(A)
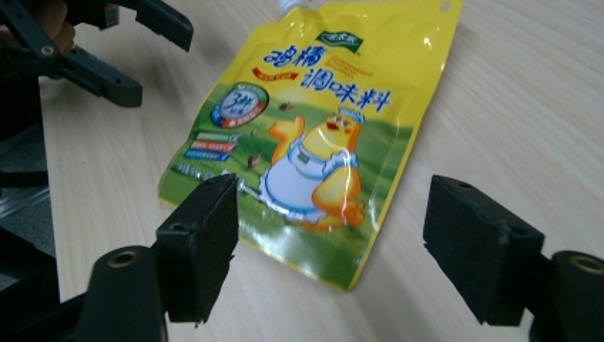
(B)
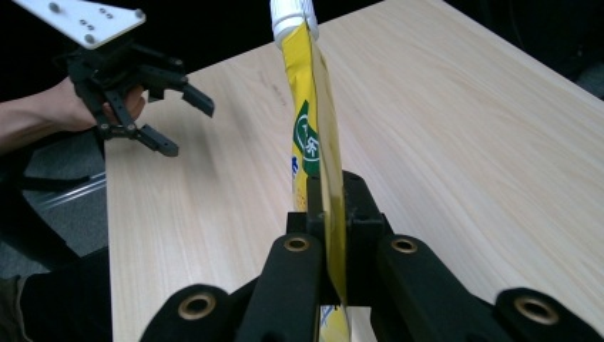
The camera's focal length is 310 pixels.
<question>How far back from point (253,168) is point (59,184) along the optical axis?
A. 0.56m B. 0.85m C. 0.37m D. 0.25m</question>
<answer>B</answer>
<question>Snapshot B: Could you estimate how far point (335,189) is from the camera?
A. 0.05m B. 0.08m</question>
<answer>B</answer>
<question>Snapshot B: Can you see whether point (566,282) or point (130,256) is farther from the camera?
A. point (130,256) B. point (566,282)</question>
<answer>A</answer>
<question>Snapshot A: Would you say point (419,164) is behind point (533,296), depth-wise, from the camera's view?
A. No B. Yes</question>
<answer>B</answer>
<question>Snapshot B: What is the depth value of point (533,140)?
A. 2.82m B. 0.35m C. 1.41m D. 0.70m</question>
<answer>B</answer>
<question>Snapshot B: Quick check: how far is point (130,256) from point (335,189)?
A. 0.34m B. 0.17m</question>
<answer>A</answer>
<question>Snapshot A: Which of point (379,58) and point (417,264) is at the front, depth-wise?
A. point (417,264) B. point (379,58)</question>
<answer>A</answer>
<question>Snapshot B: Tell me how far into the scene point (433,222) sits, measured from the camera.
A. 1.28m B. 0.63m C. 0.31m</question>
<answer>C</answer>
